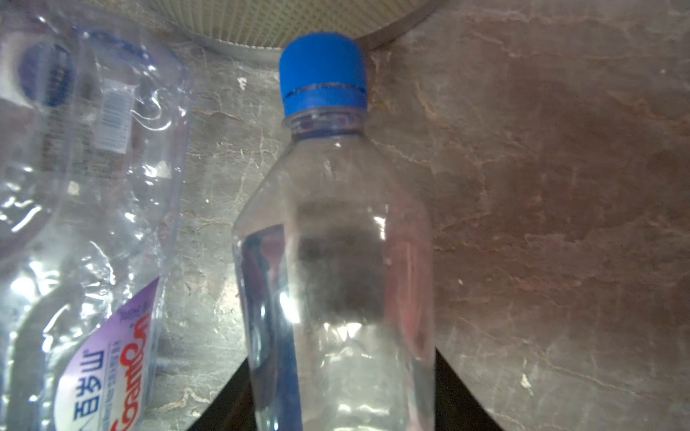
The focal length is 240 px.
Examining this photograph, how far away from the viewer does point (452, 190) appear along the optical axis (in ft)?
0.403

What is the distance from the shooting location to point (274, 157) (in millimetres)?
123

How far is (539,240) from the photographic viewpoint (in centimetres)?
12.3

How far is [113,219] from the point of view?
12.7 cm

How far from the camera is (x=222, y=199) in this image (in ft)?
0.411

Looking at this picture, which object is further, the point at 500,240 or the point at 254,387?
the point at 500,240

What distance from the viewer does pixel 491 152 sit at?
0.121 meters

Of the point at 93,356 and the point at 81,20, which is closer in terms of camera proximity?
the point at 93,356

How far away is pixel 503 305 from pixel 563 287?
0.103 feet

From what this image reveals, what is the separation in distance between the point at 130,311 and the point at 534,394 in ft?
0.642

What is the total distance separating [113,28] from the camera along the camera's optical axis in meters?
0.120

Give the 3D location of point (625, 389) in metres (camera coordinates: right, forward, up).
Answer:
(0.150, 0.127, -0.088)

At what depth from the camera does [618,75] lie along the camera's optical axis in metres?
0.117

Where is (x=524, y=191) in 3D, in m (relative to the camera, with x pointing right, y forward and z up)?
(0.093, 0.122, 0.009)

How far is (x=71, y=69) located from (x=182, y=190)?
0.078 metres
